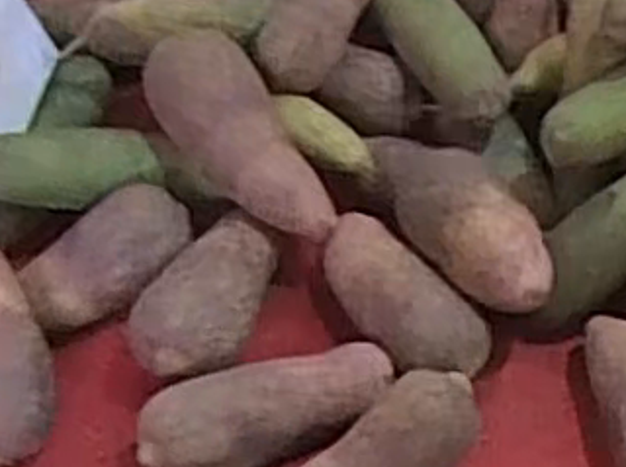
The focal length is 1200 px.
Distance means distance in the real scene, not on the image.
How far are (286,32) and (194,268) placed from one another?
0.214m

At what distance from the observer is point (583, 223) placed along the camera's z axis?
784mm

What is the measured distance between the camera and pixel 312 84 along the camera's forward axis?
0.921 meters

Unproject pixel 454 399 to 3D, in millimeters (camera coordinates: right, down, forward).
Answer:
(88, 103, 733)

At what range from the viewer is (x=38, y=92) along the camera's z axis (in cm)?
94.2

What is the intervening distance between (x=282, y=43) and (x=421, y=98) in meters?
0.112

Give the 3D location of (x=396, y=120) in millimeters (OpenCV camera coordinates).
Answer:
(62, -84, 898)

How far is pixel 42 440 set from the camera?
78.4cm

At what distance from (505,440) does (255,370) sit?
171 mm

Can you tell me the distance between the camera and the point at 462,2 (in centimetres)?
93.2

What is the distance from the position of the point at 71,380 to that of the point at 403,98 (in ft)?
1.027

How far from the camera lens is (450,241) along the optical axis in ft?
2.557

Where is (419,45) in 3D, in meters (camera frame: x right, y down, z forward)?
(0.080, -0.140, 0.900)

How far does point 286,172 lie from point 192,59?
102 millimetres

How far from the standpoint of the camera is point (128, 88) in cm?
100.6

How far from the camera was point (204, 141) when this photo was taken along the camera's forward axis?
2.790 feet

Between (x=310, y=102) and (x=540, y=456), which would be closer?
(x=540, y=456)

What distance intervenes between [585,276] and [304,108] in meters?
0.249

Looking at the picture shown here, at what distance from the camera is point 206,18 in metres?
0.898
